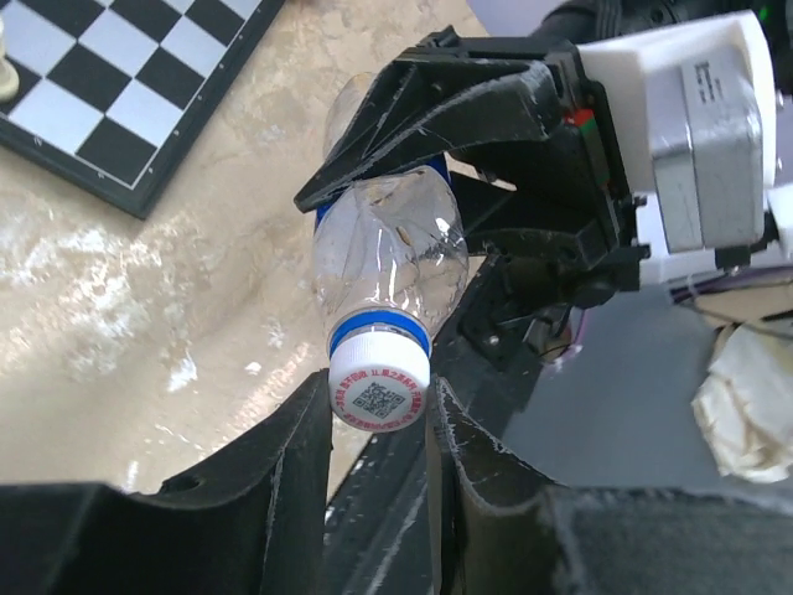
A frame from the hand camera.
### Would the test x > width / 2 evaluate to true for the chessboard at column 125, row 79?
no

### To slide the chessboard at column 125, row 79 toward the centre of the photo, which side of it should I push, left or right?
left

